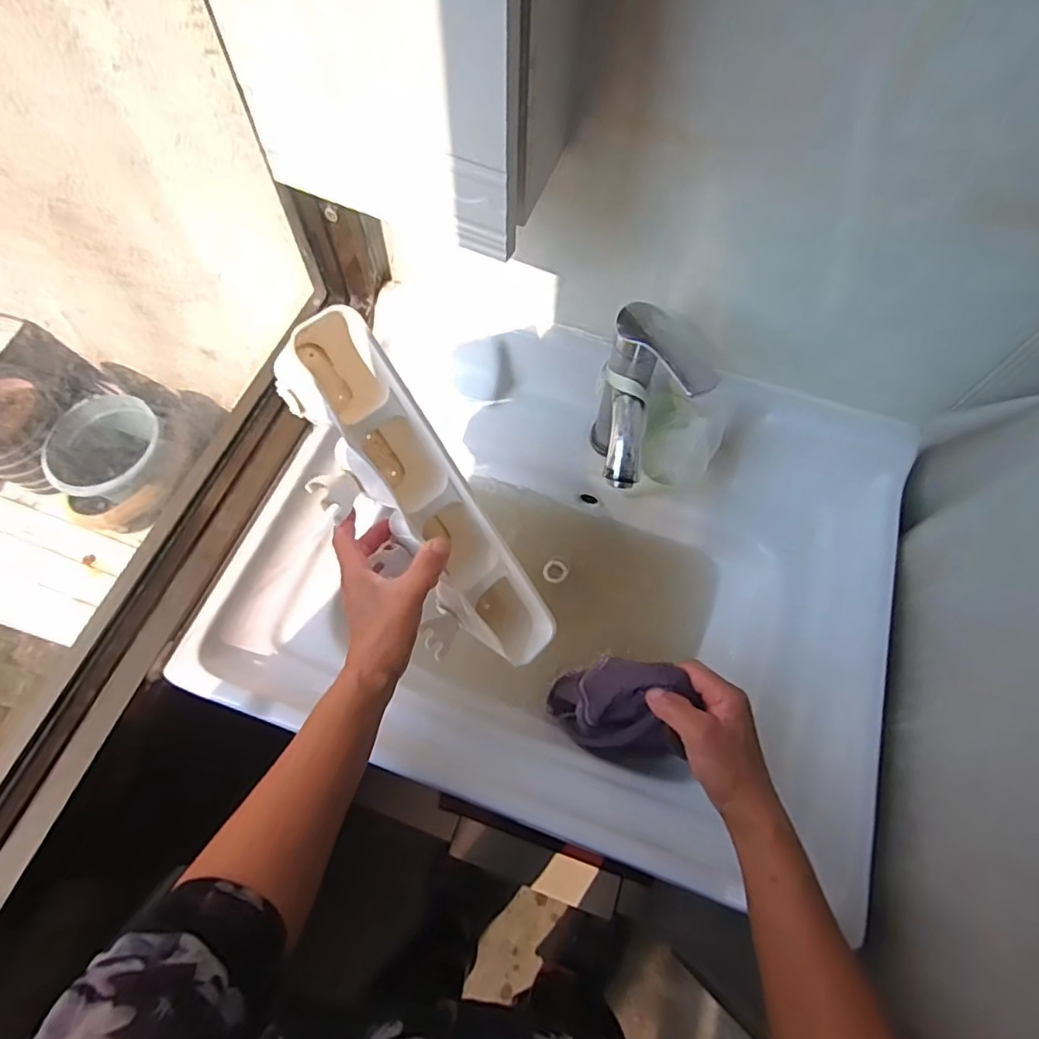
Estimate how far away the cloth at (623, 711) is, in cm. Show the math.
Edges: (549, 690), (704, 708)
Physical size ≈ 13.6 cm
Size in the image = √((704 − 549)² + (708 − 690)²) = 156 px
Focal length ≈ 590 px
Depth = focal length × physical size / size in the image = 590 × 13.6 / 156 = 51.4 cm
